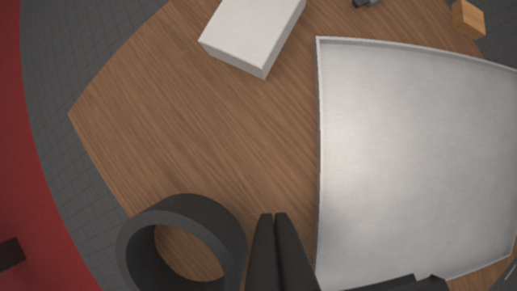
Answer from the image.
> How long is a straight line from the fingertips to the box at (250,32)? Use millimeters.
It measures 116 mm.
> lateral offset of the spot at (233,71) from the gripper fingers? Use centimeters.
It comes to 2.3 cm to the left.
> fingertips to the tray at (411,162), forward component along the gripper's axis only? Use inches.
About 2.0 in.
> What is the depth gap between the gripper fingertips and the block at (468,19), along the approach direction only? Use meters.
Approx. 0.102 m.
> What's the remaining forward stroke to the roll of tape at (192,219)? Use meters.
About 0.014 m along the axis.
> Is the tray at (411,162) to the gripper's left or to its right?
Pretty sure it's right.
